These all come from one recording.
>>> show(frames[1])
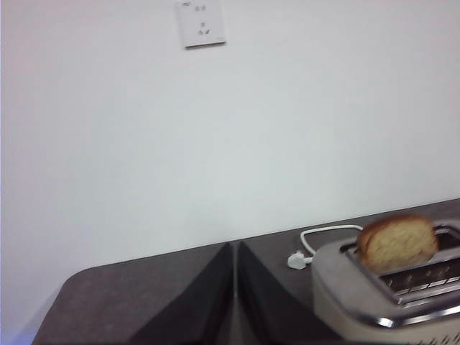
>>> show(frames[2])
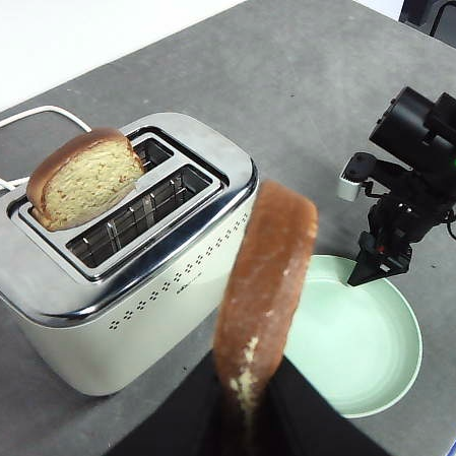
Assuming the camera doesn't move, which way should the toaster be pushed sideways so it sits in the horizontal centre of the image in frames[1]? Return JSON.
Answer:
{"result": "left"}
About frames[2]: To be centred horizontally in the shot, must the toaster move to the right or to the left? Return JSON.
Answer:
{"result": "right"}
